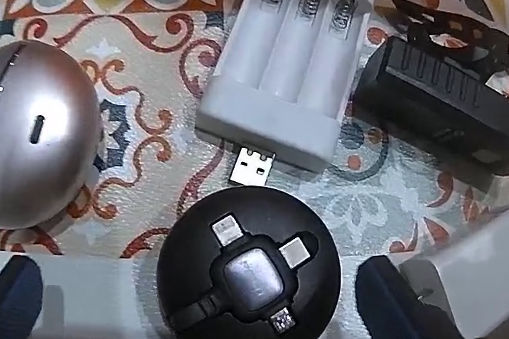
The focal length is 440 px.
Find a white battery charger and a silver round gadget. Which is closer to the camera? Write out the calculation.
White battery charger: at (279, 84), depth ≈ 15.1 cm
Silver round gadget: at (23, 138), depth ≈ 12.4 cm
Depths: 12.4 < 15.1
Closer: silver round gadget
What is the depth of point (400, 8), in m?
0.160
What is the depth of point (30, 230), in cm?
14.5
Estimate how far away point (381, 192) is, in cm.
14.8
